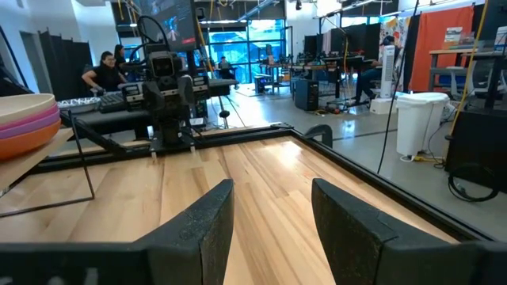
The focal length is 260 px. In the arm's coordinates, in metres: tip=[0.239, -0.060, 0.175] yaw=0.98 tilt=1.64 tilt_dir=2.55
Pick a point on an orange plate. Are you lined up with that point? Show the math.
Orange plate: pixel (18, 145)
Going straight down, the gripper lands: below the image
Gap right in the image ≈ -0.291 m
Gap up in the image ≈ 0.190 m
Image right, in the arm's axes = (cos(yaw), sin(yaw)) = (cos(0.98), sin(0.98)) = (0.557, 0.830)
Image up, in the arm's axes = (-sin(yaw), cos(yaw)) = (-0.830, 0.557)
Move = gap right · image right + gap up · image up = -0.291 · (0.557, 0.830) + 0.190 · (-0.830, 0.557) = (-0.320, -0.136) m
Target = tip + move = (0.239, -0.060) + (-0.320, -0.136) = (-0.081, -0.196) m
Distance to move = √((-0.320)² + (-0.136)²) = 0.348 m
Lined up (within 0.02 m)? 0.348 ≥ 0.02, so no
